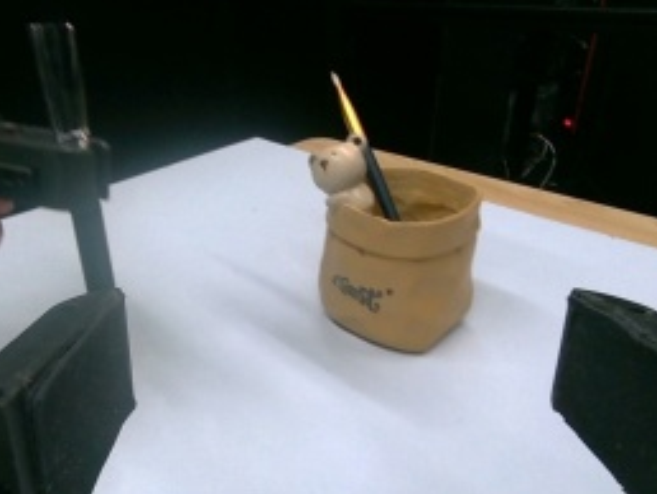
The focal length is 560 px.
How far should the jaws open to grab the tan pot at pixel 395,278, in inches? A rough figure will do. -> 3
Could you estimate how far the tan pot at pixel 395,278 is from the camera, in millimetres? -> 270
